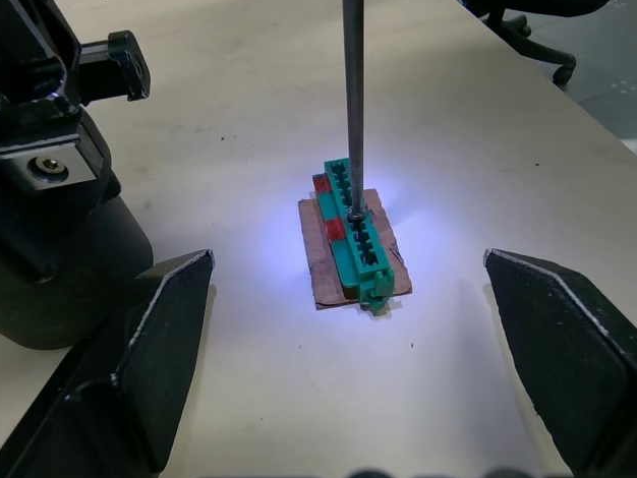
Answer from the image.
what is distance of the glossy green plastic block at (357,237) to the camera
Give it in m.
0.111m
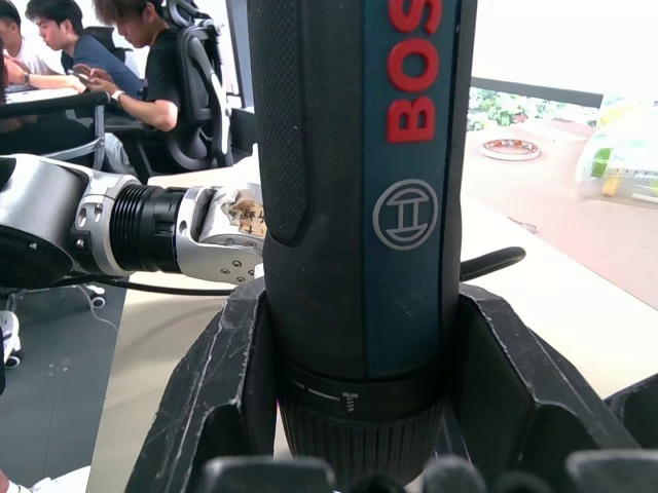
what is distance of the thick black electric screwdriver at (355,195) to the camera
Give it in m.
0.061m
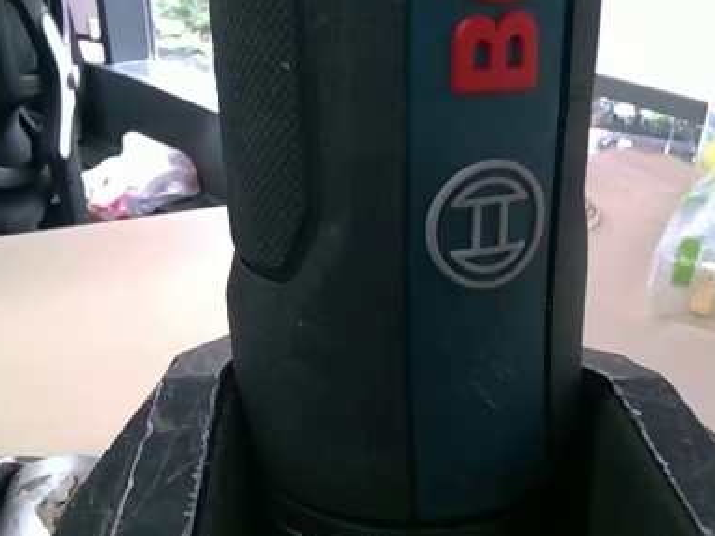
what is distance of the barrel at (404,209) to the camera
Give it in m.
0.062m
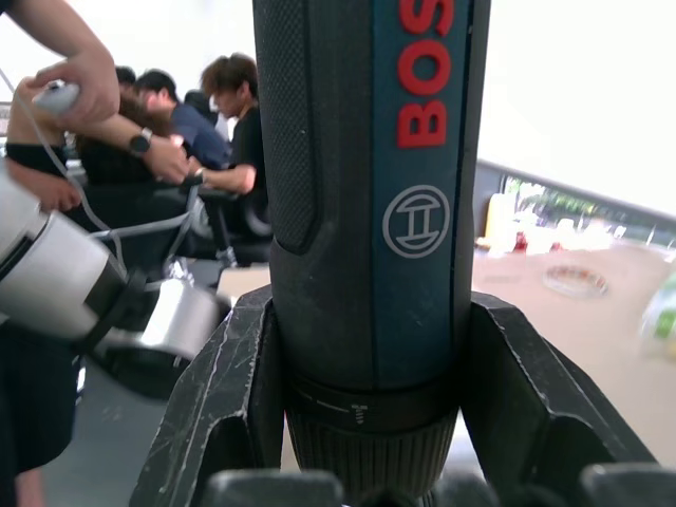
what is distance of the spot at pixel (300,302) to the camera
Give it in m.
0.069m
